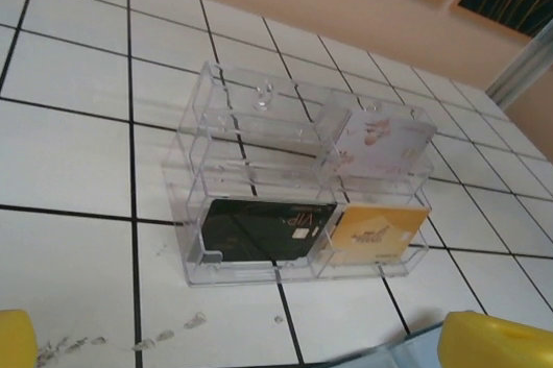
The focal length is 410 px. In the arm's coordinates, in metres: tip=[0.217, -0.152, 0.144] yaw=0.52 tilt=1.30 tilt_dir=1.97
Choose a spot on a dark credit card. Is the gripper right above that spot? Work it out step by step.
Dark credit card: pixel (250, 230)
Spot straight below the gripper: below the picture
Error right in the picture ≈ 0.056 m
Error up in the picture ≈ 0.126 m
Picture right, in the arm's axes = (cos(yaw), sin(yaw)) = (cos(0.52), sin(0.52)) = (0.868, 0.497)
Picture up, in the arm's axes = (-sin(yaw), cos(yaw)) = (-0.497, 0.868)
Move = error right * picture right + error up * picture up = 0.056 * (0.868, 0.497) + 0.126 * (-0.497, 0.868) = (-0.014, 0.137) m
New position = tip + move = (0.217, -0.152) + (-0.014, 0.137) = (0.203, -0.015) m
Distance to move = sqrt((-0.014)^2 + 0.137^2) = 0.138 m
Lined up (within 0.02 m)? 0.138 >= 0.02, so no
